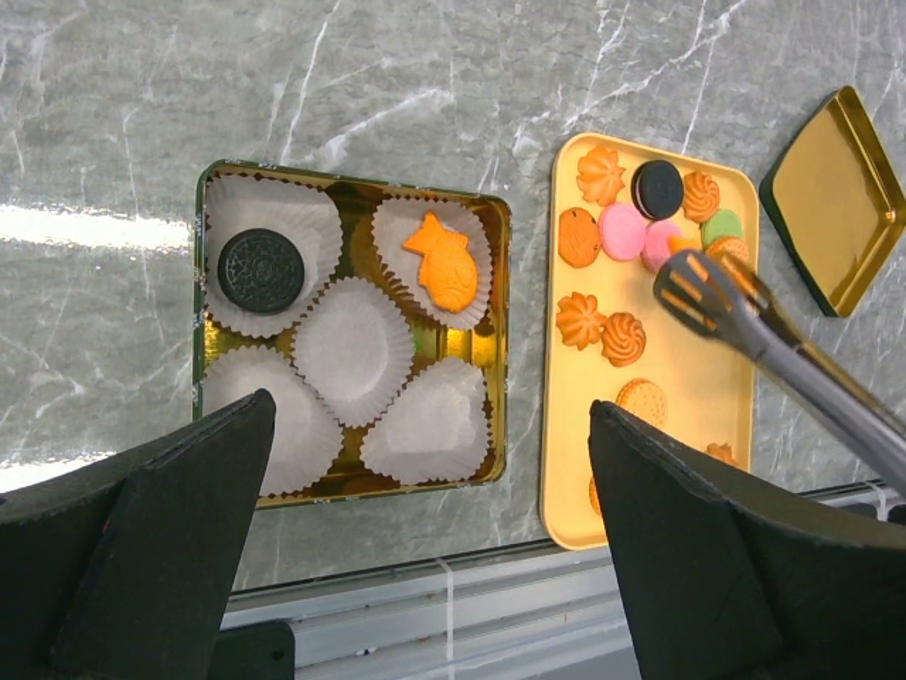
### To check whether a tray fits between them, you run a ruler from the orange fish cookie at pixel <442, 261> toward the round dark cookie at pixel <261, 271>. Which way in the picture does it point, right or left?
Left

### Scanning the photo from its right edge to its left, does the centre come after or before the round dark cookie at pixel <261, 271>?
Before

